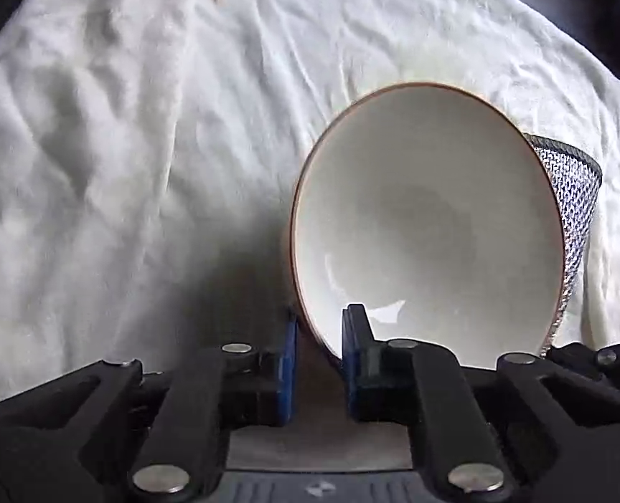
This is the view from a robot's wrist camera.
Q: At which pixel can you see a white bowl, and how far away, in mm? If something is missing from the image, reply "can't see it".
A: (423, 217), 186 millimeters
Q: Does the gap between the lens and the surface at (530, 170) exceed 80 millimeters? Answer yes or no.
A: yes
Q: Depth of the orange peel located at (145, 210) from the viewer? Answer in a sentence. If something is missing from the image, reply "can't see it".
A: can't see it
